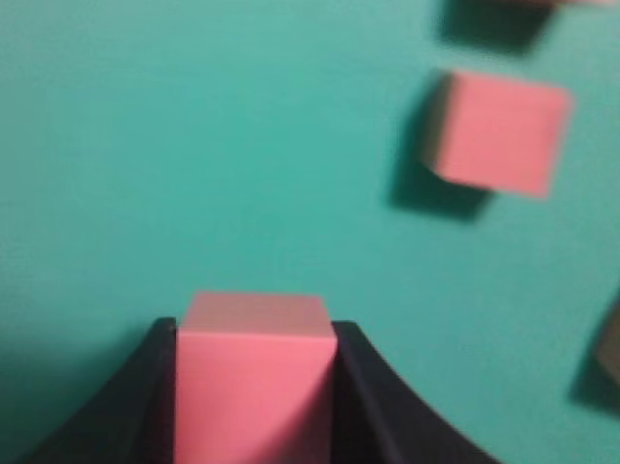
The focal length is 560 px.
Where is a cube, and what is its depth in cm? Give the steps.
Pixel: (255, 352)
Edges: (177, 386), (331, 391)
Size in the image = sqrt((331 - 177)^2 + (391 - 386)^2) = 154 px
True size: about 2.9 cm
Depth = focal length * true size / size in the image = 560 * 2.9 / 154 = 10.5 cm
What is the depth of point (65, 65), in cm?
20.3
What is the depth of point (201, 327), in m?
0.109
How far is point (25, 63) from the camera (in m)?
0.204
